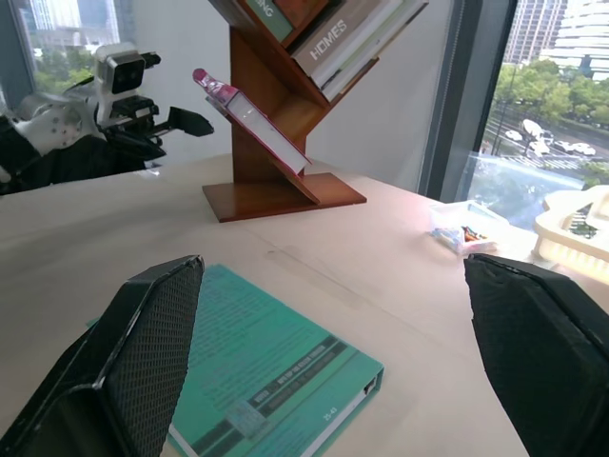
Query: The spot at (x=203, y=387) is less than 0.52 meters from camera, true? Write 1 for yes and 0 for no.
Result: 1
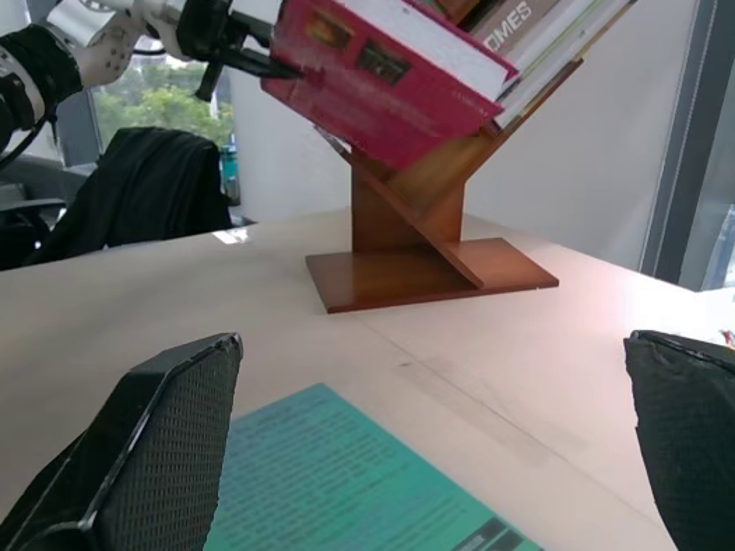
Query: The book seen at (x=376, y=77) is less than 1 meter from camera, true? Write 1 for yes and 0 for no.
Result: 1
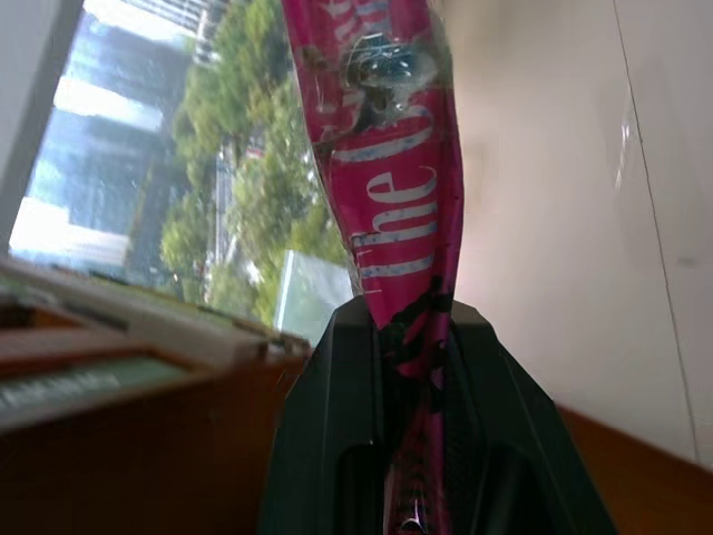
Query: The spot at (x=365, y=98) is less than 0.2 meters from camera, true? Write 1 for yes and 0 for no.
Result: 1
